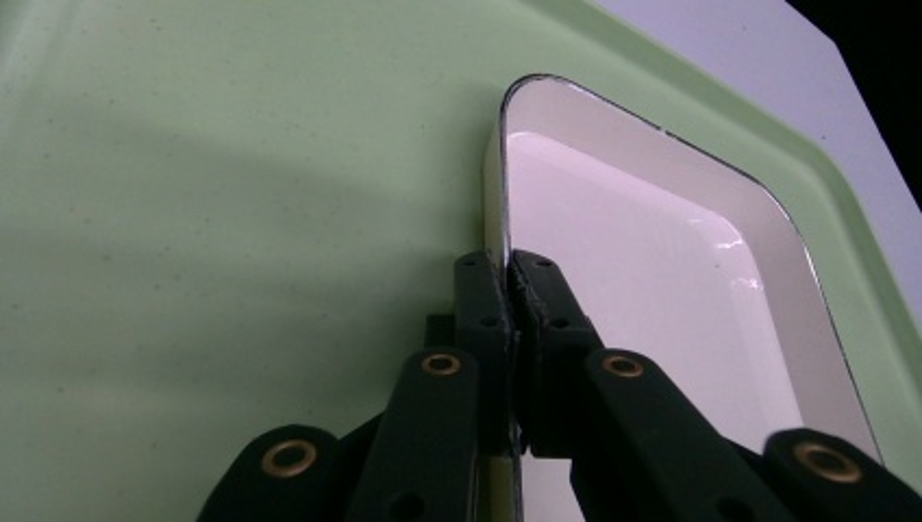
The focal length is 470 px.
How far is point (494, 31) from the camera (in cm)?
17.0
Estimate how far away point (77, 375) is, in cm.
7.5
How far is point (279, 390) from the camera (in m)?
0.090
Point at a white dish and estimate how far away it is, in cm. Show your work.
Pixel: (662, 270)
Opposite edges: (502, 124), (860, 400)
Size in the image = sqrt((860 - 502)**2 + (400 - 124)**2) = 452 px
True size ~ 15.8 cm
Depth = focal length * true size / size in the image = 470 * 15.8 / 452 = 16.4 cm
